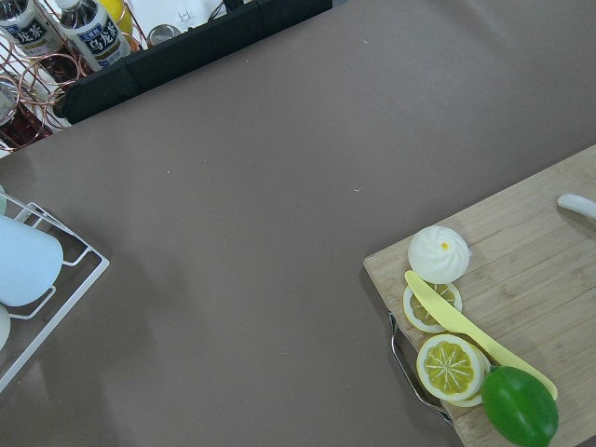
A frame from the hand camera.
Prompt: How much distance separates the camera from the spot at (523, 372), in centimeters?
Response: 37.5 cm.

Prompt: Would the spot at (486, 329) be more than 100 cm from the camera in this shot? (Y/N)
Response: N.

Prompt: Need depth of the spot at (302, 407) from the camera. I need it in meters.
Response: 0.429 m.

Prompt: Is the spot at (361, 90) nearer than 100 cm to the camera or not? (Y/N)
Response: Y.

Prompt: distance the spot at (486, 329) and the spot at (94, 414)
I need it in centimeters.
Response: 40.6 cm.

